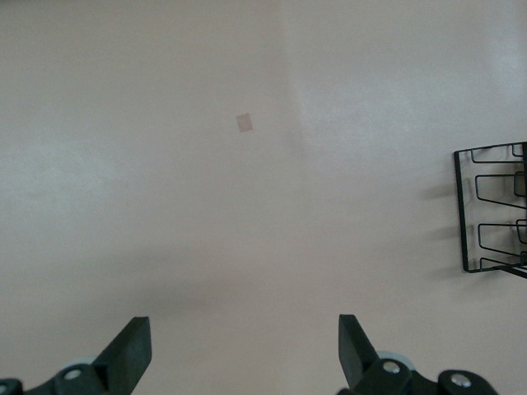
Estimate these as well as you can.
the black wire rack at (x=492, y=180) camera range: 578 mm
